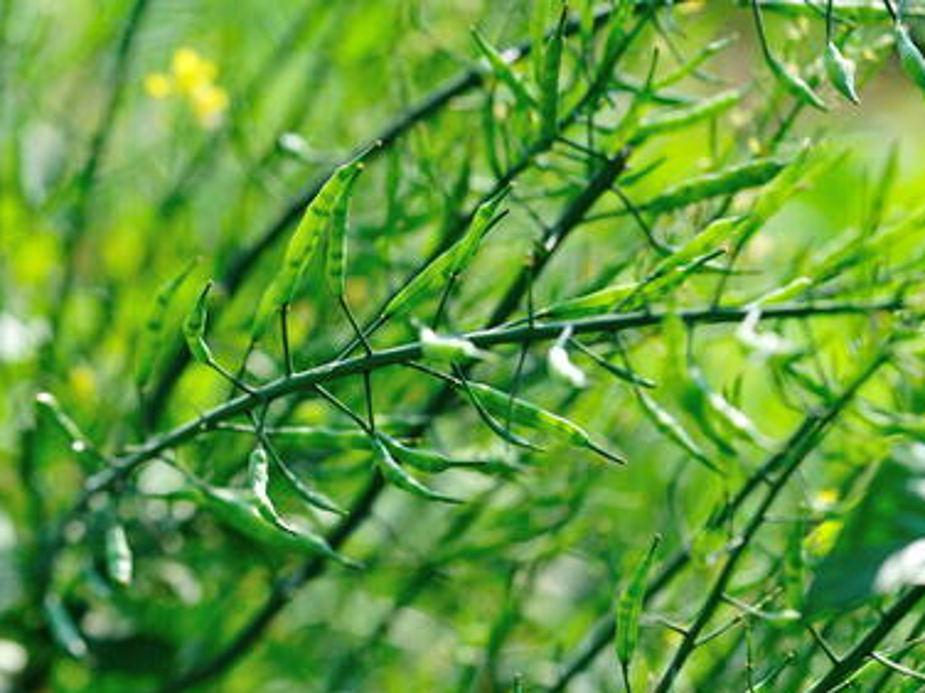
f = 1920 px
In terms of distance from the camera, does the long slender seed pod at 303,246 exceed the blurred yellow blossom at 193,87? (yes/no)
no
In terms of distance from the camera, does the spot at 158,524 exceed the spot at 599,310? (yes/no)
yes
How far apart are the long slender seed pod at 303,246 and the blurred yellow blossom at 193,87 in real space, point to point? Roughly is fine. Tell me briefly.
Close to 10 inches.
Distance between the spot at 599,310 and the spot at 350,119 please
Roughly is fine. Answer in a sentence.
I'd say 13 inches.
